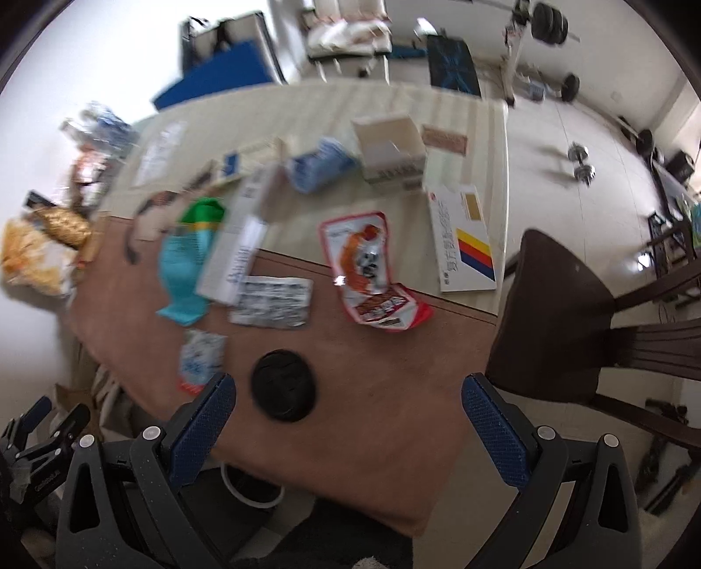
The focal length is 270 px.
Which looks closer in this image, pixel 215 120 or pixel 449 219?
pixel 449 219

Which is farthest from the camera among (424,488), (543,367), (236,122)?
(543,367)

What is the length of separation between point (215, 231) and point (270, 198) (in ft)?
0.315

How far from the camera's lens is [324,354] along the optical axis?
0.318 metres

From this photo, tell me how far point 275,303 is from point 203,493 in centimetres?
94.7

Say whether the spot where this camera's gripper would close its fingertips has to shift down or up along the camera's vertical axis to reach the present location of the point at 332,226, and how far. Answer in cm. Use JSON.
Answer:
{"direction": "up", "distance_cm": 12.6}

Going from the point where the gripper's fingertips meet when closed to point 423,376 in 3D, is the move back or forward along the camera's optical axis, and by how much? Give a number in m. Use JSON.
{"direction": "forward", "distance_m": 0.165}

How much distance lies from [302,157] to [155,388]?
1.449ft

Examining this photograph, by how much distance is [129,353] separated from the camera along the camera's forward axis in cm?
37.3

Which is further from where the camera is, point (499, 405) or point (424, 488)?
point (424, 488)

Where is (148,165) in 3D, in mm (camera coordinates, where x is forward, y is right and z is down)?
(487, -509, -335)

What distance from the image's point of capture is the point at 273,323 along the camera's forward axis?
333 millimetres

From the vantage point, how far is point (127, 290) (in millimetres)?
404

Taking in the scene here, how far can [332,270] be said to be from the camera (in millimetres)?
340

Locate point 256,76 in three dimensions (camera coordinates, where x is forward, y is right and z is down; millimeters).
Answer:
(729, -352, -843)

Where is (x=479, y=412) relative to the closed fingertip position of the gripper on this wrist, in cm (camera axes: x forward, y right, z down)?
(-3.7, 5.1, 0.9)

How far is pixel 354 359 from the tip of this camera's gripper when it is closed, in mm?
186

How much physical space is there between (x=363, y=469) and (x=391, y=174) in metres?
0.358

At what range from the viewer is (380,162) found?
0.929 ft

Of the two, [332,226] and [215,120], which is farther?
[215,120]

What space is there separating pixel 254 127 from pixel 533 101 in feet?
6.320

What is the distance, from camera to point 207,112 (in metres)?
0.488

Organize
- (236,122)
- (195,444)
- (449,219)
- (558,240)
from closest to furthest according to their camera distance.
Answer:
(195,444)
(449,219)
(236,122)
(558,240)

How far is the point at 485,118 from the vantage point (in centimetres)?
36.1

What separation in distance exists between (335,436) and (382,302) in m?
0.170

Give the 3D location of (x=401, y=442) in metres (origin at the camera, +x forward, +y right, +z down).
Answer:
(0.280, 0.062, 0.169)

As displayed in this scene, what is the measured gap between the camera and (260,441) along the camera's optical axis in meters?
0.305
